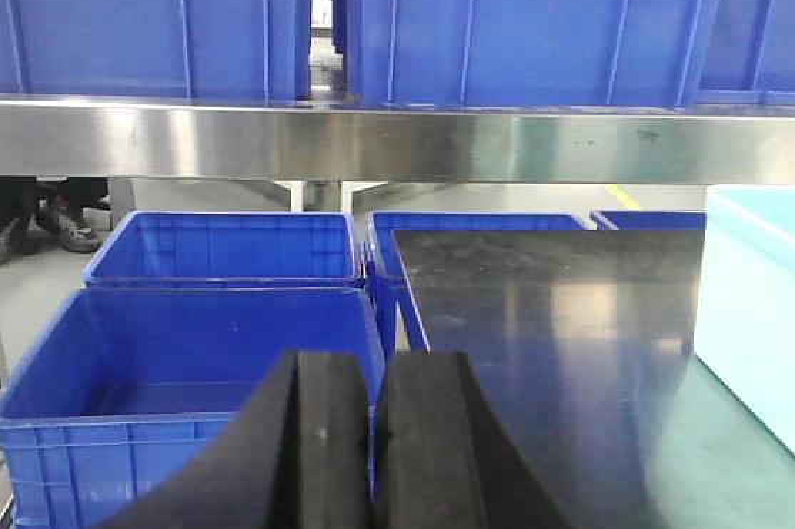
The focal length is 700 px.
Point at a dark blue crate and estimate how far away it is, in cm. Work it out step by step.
Position in the image: (157, 250)
Edge pixels: (100, 250), (358, 250)
Apparent size = 358 − 100 = 258 px
Real size ≈ 42.5 cm
Distance = focal length × real size / apparent size = 700 × 42.5 / 258 = 115.3 cm
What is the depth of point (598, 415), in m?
0.38
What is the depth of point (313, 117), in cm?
56.7
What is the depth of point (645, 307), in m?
0.49
